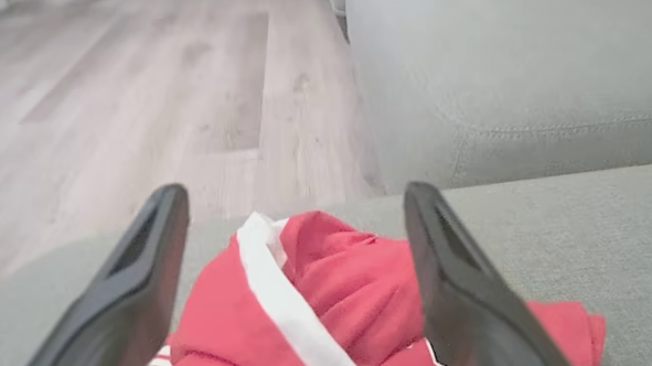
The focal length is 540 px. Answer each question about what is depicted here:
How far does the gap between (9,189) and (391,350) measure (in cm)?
125.6

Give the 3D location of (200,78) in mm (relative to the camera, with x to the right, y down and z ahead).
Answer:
(-395, -329, 1665)

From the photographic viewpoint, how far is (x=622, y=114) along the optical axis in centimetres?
57.2

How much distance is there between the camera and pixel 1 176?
1.254 m

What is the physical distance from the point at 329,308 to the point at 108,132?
4.335ft

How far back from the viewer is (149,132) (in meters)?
1.375

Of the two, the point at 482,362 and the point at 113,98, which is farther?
the point at 113,98

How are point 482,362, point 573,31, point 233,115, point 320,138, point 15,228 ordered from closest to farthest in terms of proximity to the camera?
point 482,362 < point 573,31 < point 15,228 < point 320,138 < point 233,115

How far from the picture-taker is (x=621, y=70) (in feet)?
2.006

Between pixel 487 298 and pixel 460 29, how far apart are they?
74.5 cm

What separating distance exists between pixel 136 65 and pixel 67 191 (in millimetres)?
789

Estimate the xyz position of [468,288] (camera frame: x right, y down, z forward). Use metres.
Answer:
(0.021, 0.015, 0.081)

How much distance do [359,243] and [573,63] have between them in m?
0.483

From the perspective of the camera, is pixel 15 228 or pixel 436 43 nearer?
pixel 436 43

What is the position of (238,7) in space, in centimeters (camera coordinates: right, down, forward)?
(-38.5, -78.0, 233.4)

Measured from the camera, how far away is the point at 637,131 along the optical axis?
56.8 centimetres

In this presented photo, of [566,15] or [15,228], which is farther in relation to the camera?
[15,228]

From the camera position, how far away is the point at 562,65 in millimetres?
631

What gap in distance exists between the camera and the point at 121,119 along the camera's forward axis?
146.1 cm

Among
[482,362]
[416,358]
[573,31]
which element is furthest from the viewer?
[573,31]

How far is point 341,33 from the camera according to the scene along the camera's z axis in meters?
1.891

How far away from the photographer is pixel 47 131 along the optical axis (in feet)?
4.740

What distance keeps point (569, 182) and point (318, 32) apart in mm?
1607
